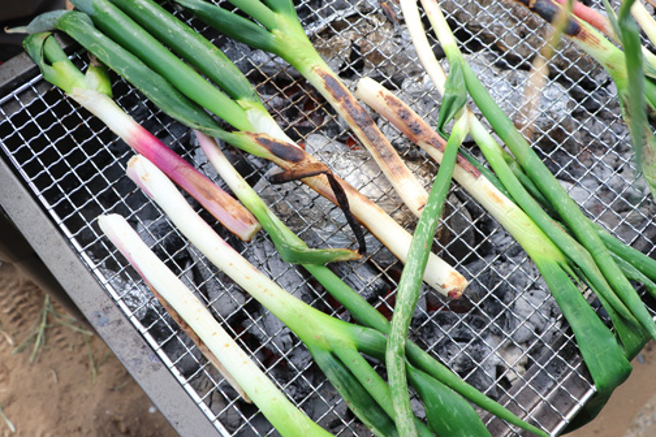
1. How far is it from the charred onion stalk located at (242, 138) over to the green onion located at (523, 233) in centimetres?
Roughly 23.1 cm in a straight line.
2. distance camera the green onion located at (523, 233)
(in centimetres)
59.1 cm from the camera.
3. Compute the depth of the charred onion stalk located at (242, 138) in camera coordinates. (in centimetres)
It's about 60.3 cm away.
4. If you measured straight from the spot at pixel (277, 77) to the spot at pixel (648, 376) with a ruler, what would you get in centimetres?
Estimated: 54.5 cm.
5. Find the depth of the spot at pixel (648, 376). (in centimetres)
88.2 cm from the camera.
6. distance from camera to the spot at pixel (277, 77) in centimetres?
71.8 cm.
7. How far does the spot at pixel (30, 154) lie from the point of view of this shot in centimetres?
Depth: 64.9 cm.
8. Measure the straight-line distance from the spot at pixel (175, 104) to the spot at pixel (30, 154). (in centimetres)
It's about 13.6 cm.
